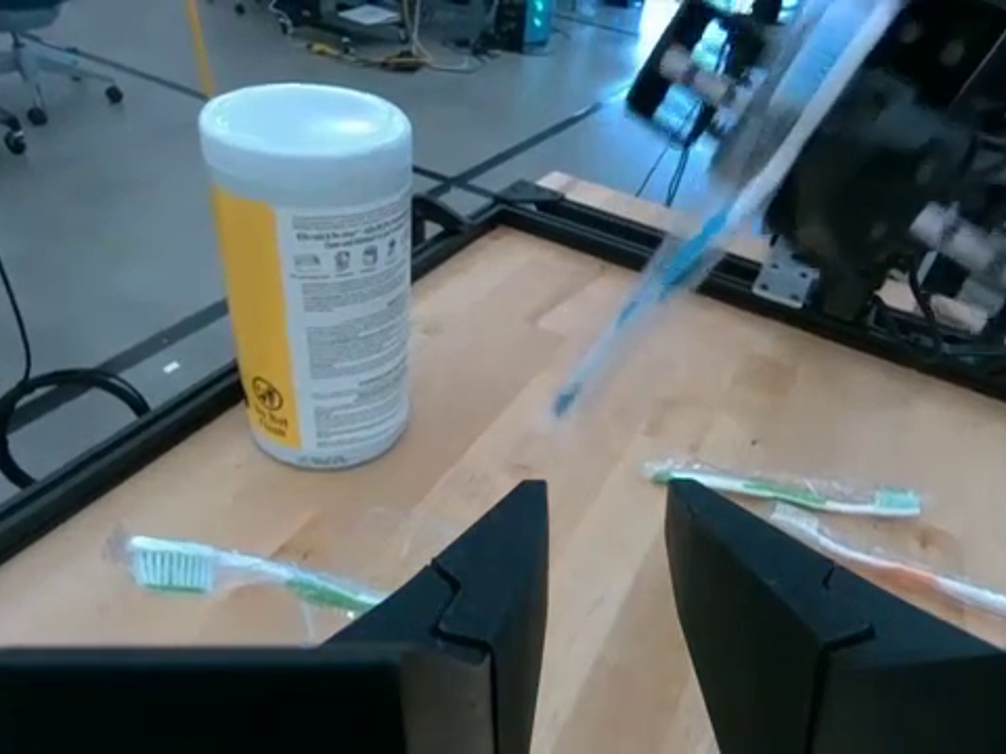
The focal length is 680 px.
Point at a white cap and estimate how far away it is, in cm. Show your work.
Location: (309, 143)
Opposite edges: (202, 144), (409, 144)
Span in the image = 409 - 202 = 207 px
Physical span ≈ 9.8 cm
Depth = focal length · physical span / span in the image = 680 · 9.8 / 207 = 32.2 cm
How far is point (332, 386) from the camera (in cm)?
39.8
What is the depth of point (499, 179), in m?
3.009
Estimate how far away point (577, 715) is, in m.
0.336
